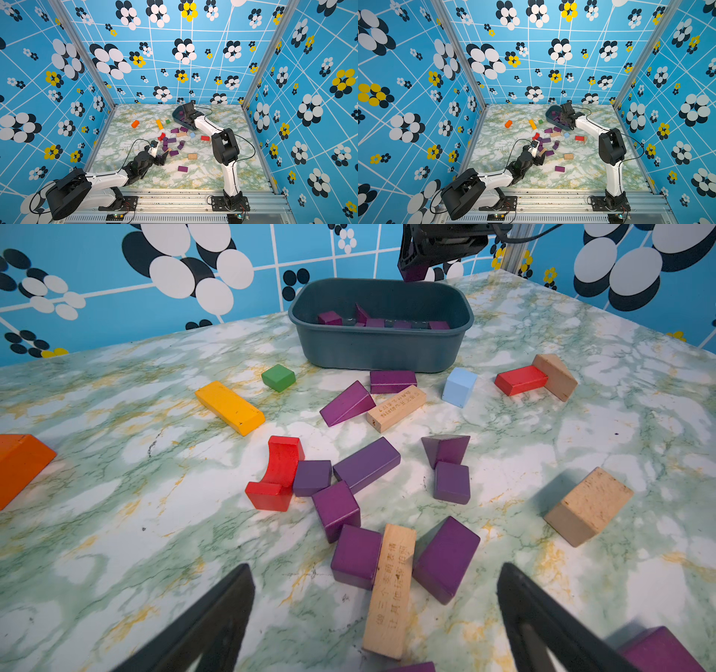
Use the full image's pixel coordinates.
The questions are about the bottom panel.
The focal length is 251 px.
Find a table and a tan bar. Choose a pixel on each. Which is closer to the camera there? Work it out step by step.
Table: pixel (116, 534), depth ~ 20.5 cm
Tan bar: pixel (391, 592), depth ~ 17.0 cm
Compare the depths: 17.0 < 20.5
Closer to the camera: tan bar
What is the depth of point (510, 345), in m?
0.413
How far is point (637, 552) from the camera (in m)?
0.203
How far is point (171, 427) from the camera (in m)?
0.283
